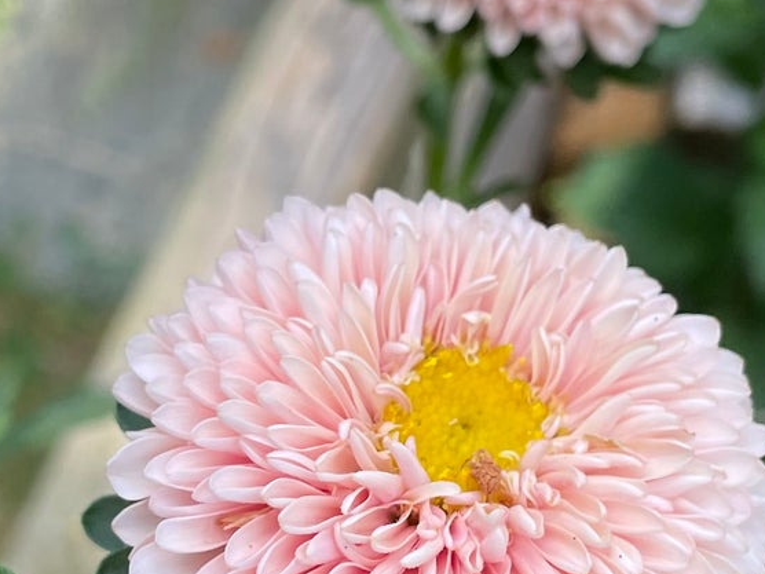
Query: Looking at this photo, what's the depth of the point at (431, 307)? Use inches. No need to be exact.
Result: 9 in
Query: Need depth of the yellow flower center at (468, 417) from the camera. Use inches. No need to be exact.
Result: 8 in
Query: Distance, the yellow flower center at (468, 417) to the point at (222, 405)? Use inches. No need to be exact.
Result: 1 in
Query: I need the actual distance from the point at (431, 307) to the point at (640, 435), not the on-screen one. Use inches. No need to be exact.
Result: 1 in
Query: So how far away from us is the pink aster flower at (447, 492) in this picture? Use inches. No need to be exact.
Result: 8 in
